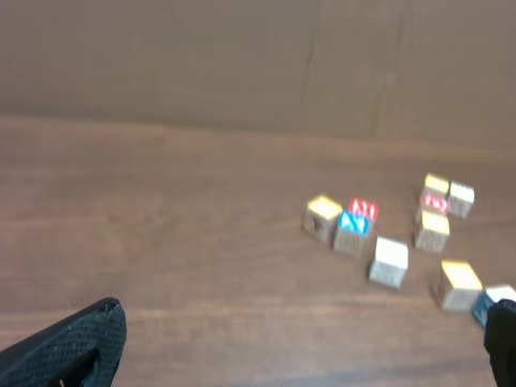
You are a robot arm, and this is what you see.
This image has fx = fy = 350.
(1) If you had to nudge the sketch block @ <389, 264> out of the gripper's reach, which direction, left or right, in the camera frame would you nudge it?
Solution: Right.
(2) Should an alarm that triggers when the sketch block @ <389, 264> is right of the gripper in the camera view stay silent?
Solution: No.
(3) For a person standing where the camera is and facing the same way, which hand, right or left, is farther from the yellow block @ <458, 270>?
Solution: Left.
